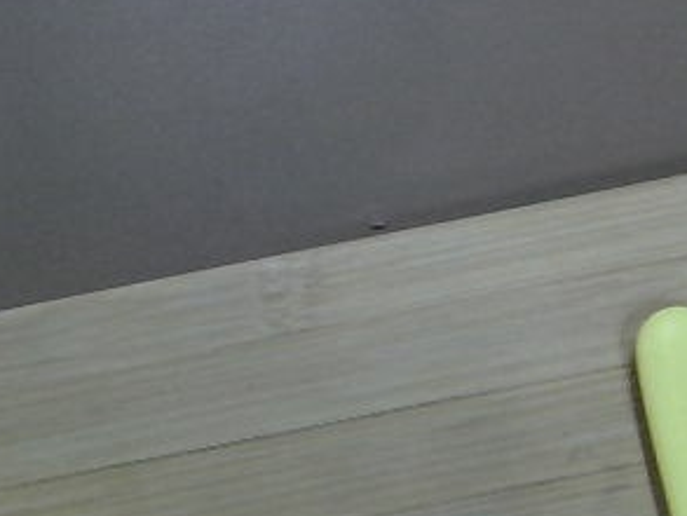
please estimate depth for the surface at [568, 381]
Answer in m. 0.266
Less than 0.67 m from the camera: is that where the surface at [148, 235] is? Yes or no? yes
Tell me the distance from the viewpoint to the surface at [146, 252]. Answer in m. 0.278
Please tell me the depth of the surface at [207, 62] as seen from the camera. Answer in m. 0.288
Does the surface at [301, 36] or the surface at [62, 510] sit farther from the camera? surface at [301, 36]
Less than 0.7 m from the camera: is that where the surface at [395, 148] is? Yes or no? yes
